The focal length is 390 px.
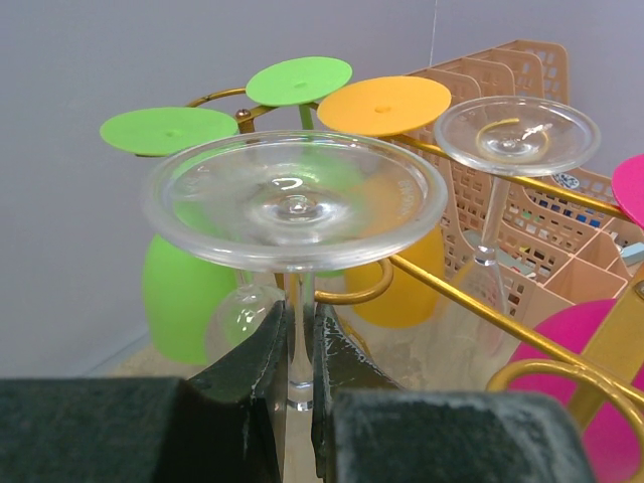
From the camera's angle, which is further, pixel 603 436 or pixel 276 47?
pixel 276 47

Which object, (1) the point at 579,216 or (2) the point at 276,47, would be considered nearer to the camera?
(2) the point at 276,47

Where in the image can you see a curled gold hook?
[354, 294]

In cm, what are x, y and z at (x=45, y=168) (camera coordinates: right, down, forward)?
(-28.7, -7.8, 39.5)

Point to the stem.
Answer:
(299, 337)

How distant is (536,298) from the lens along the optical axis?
0.466m

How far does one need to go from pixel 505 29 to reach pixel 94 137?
0.720 metres

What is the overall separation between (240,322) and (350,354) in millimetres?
149

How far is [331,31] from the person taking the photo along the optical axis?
610 millimetres

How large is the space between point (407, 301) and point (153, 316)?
183mm

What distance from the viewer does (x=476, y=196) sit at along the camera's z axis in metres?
0.566

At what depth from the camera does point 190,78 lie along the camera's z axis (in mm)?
472

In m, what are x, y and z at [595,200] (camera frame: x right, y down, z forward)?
(0.106, -0.018, 0.153)

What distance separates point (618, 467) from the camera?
190 mm

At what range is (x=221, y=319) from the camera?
0.235 meters

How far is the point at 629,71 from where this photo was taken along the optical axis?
0.629 m

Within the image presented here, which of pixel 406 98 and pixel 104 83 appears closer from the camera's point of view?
pixel 406 98

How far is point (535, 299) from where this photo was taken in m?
0.467

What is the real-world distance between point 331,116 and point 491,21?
694 mm
